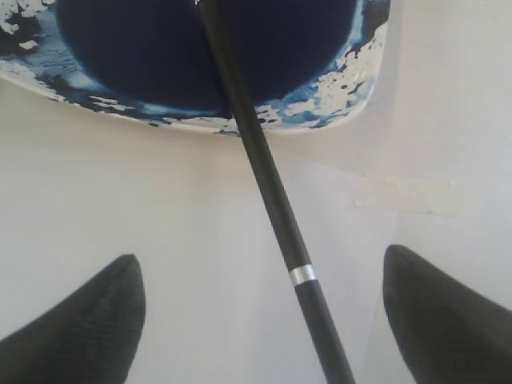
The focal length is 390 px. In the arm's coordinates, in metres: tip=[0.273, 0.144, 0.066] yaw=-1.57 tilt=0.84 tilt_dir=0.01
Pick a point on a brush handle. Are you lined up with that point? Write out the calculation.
Brush handle: at (312, 300)
Spot straight below the gripper: (255, 317)
Gap right in the picture ≈ 0.020 m
Gap up in the picture ≈ 0.000 m
Picture right, in the arm's axes = (cos(yaw), sin(yaw)) = (cos(-1.57), sin(-1.57)) = (0.001, -1.000)
Picture up, in the arm's axes = (-sin(yaw), cos(yaw)) = (1.000, 0.001)
Move = gap right × picture right + gap up × picture up = 0.020 × (0.001, -1.000) + 0.000 × (1.000, 0.001) = (0.000, -0.020) m
Goal = tip + move = (0.273, 0.144) + (0.000, -0.020) = (0.273, 0.124) m
Distance to move = √(0.000² + (-0.020)²) = 0.02000 m
Lined up (within 0.02 m)? 0.02000 ≥ 0.02, so no
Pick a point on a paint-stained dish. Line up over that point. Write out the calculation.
Paint-stained dish: at (132, 59)
Spot straight below the gripper: (255, 317)
Gap right in the picture ≈ -0.076 m
Gap up in the picture ≈ 0.148 m
Picture right, in the arm's axes = (cos(yaw), sin(yaw)) = (cos(-1.57), sin(-1.57)) = (0.001, -1.000)
Picture up, in the arm's axes = (-sin(yaw), cos(yaw)) = (1.000, 0.001)
Move = gap right × picture right + gap up × picture up = -0.076 × (0.001, -1.000) + 0.148 × (1.000, 0.001) = (0.148, 0.076) m
Goal = tip + move = (0.273, 0.144) + (0.148, 0.076) = (0.421, 0.220) m
Distance to move = √(0.148² + 0.076²) = 0.166 m
Lined up before the move (within 0.02 m)? 0.166 ≥ 0.02, so no
